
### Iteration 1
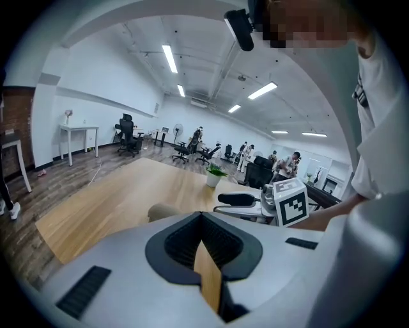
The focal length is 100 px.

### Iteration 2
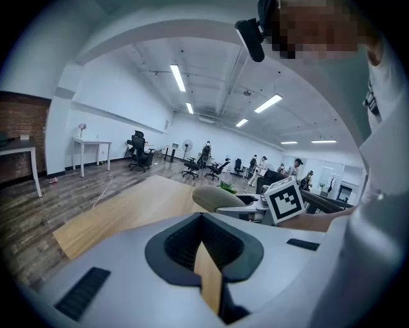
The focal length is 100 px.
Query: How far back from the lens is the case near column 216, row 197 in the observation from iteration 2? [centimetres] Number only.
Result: 24
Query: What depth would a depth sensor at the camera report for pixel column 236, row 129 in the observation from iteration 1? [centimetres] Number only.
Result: 558
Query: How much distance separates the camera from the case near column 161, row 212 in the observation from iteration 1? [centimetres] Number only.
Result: 28
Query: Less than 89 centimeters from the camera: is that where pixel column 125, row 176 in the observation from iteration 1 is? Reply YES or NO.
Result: YES
